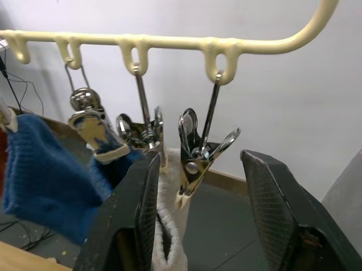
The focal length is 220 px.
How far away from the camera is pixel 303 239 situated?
61 millimetres

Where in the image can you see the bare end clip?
(198,152)

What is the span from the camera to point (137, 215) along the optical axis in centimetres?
6.3

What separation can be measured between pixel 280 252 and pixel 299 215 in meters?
0.01

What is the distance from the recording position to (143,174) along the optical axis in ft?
0.26

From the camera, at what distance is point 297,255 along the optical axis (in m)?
0.06

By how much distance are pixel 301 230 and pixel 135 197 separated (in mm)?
48

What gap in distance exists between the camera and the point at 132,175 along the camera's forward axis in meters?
0.08

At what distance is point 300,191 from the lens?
0.07 m

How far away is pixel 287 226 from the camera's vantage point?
0.06 metres

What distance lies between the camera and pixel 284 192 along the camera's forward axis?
0.223 ft

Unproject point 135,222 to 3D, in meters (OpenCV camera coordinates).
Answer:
(-0.013, 0.024, 0.061)

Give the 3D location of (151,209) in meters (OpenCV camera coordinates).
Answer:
(-0.010, 0.026, 0.077)
